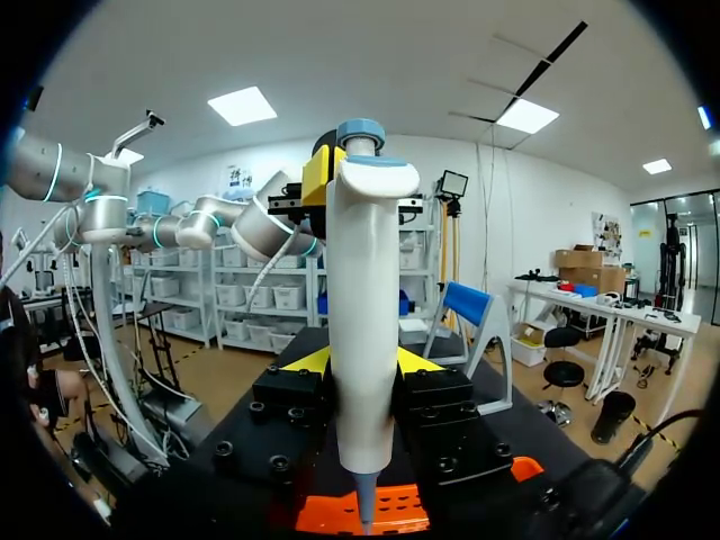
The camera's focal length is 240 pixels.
From the viewpoint of this photo, the surface at 467,221 is 269 centimeters away.
Out of the surface at 258,356 and the surface at 227,212, the one further from the camera is the surface at 258,356.
The distance of the surface at 227,212 from the surface at 307,115 is about 210 centimeters.
The direct distance between the surface at 222,252 and the surface at 239,348 works out to 114 centimeters.
From the viewpoint, the surface at 407,129 is farther than the surface at 307,115 by approximately 35 centimeters.
The surface at 222,252 is at a depth of 244 centimeters.
